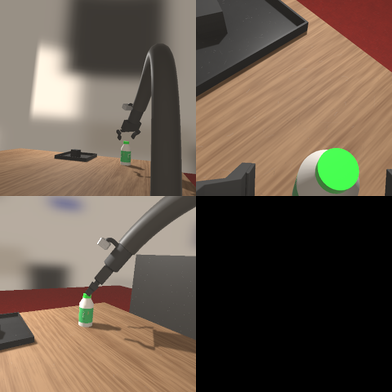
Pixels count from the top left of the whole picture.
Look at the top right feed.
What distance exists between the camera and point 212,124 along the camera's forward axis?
12.03 inches

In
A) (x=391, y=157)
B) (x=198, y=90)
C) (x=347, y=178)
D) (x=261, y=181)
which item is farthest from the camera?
(x=198, y=90)

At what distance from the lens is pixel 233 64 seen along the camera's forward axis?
33.6 centimetres

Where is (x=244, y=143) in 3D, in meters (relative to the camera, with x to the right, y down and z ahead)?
(-0.062, 0.057, 0.294)

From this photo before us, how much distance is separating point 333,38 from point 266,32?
114mm

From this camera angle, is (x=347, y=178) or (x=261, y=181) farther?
(x=261, y=181)

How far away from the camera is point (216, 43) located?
1.232 ft

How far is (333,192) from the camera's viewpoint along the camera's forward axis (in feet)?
0.545

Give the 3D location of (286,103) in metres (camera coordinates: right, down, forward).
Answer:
(-0.011, 0.007, 0.329)

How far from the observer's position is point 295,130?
1.011 ft

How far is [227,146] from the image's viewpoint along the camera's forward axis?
0.292m

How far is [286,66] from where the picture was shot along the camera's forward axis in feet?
1.194

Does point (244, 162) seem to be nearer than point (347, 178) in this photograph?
No

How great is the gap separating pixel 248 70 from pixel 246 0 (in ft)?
0.524

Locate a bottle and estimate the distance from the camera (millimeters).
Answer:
(327, 174), 163 millimeters

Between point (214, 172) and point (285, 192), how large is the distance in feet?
0.275

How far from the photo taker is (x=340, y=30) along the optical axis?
1565mm

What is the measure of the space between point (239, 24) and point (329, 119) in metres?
0.224

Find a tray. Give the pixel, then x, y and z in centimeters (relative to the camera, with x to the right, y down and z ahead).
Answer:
[231,46], at (-9.7, -8.1, 37.4)
